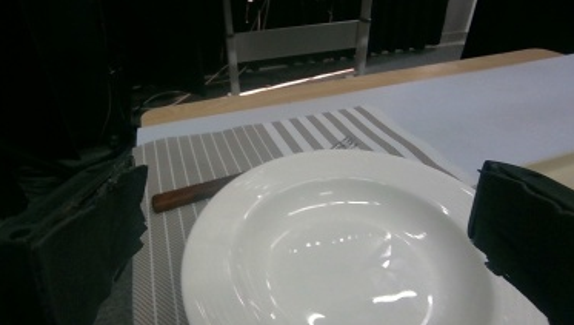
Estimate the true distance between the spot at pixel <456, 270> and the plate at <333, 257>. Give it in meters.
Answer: I get 0.078 m.
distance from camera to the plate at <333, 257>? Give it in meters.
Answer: Close to 0.233 m.
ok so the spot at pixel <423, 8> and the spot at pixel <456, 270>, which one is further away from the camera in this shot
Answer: The spot at pixel <423, 8> sits farther back.
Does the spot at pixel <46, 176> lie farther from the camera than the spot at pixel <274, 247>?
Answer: yes
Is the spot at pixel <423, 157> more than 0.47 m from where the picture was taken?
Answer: no
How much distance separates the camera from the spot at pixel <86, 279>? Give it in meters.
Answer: About 0.063 m.
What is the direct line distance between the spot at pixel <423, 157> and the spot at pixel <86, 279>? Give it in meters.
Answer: It comes to 0.333 m.
